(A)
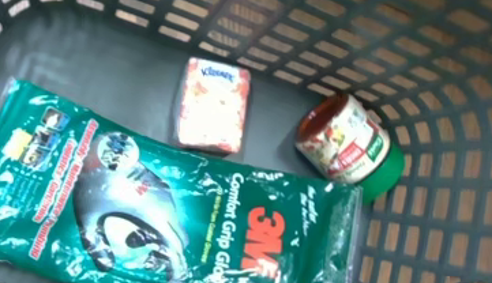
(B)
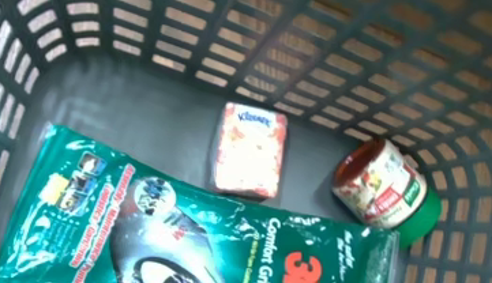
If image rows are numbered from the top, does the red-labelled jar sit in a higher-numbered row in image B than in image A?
yes

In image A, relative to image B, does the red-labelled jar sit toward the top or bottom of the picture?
top

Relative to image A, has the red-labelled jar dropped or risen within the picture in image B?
dropped

